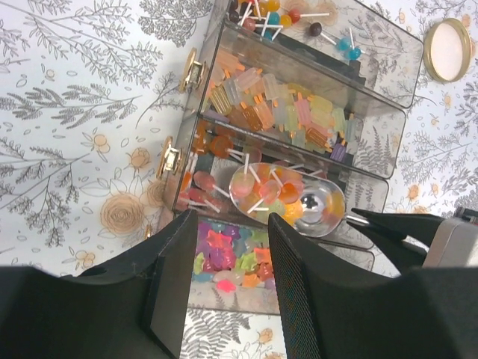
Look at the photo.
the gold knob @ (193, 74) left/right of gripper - Left
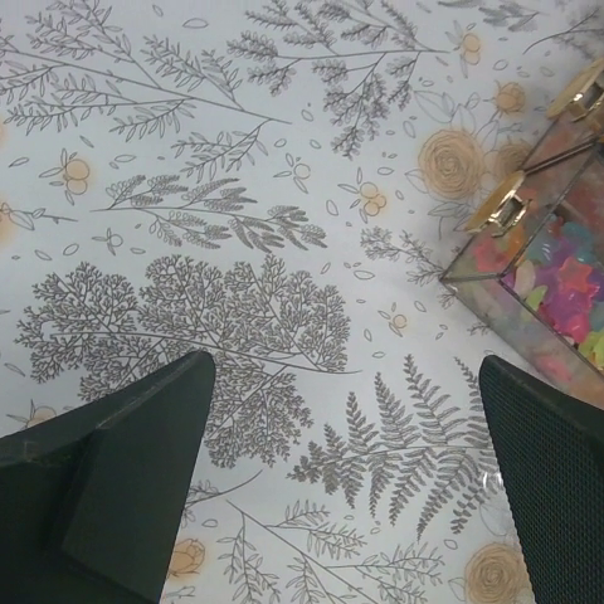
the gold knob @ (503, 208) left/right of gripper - Right
